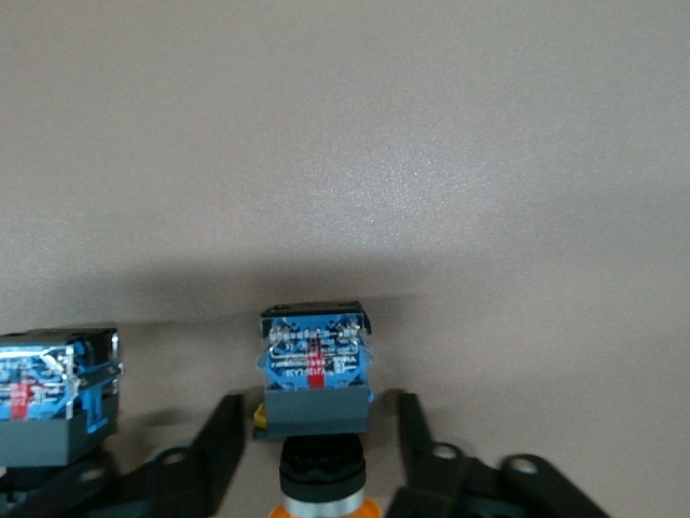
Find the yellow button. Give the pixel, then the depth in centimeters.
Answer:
(313,366), 13.7 centimeters

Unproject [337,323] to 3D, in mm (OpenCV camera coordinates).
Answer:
(-3, 21, 139)

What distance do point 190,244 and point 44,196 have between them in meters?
0.060

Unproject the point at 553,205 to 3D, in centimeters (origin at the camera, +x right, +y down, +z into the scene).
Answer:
(8.3, -2.2, 16.7)

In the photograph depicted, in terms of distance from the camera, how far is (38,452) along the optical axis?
0.464ft

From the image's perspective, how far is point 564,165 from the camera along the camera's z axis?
0.166 metres

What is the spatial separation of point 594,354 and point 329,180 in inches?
5.10

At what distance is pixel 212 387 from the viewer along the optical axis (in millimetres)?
168

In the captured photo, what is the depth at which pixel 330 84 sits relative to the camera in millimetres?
163

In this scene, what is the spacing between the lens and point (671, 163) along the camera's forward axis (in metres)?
0.167

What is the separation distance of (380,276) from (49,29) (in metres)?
0.160

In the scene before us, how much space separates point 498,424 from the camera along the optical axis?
0.560ft

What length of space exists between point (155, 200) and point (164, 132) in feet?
0.088

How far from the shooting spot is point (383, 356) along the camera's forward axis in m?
0.169

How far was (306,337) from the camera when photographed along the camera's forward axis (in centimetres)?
13.8
